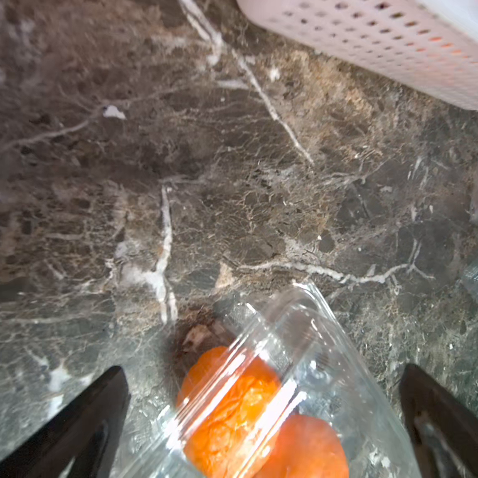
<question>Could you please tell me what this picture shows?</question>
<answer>A gripper's view looks down at a dark marbled surface with white veins, where a clear plastic container lies over wrinkled orange round items and part of a pink perforated basket shows at the top.</answer>
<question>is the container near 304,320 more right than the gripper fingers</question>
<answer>yes</answer>
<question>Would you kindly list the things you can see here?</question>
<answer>There is a pink basket with holes, a clear plastic container, wrinkled orange round items and dark gripper fingers on a marbled surface.</answer>
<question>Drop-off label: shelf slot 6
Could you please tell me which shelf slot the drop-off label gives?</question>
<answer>The label gives shelf slot 6.</answer>
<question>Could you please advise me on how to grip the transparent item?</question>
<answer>Gently, without squeezing hard</answer>
